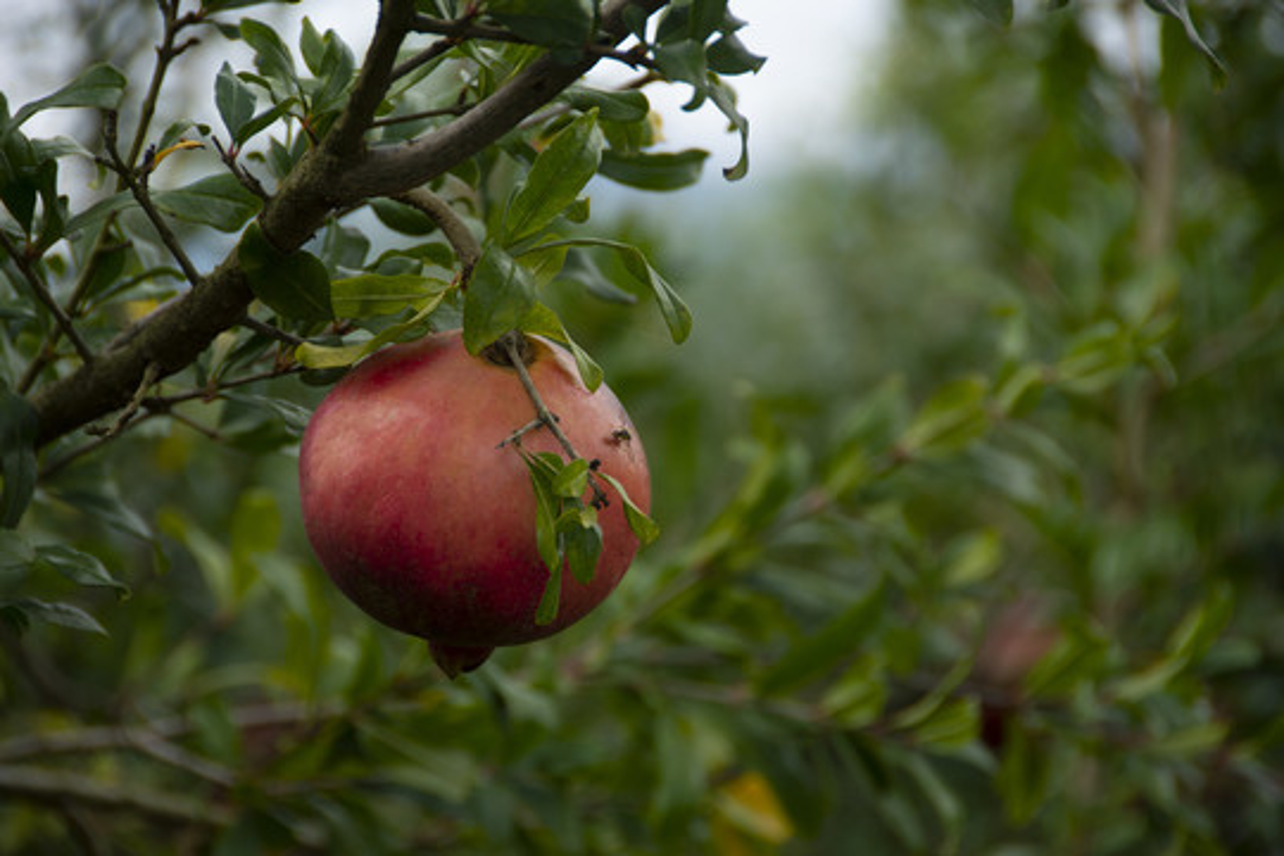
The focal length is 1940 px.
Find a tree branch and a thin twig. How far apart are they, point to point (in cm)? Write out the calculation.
Tree branch: pixel (445, 224), depth ≈ 51.1 cm
Thin twig: pixel (146, 200), depth ≈ 51.2 cm
Offset in the image plane ≈ 7.9 cm
Depth offset = 51.2 - 51.1 = 0.1 cm
Total distance = √(offset in the image plane² + depth offset²) = √(7.9² + 0.1²) = 7.9 cm
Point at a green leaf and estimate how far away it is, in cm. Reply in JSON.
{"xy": [643, 279], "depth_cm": 50.1}
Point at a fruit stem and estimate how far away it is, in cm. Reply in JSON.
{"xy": [540, 407], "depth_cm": 48.2}
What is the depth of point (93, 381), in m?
0.552
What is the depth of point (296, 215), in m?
0.496
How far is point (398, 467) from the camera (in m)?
0.491
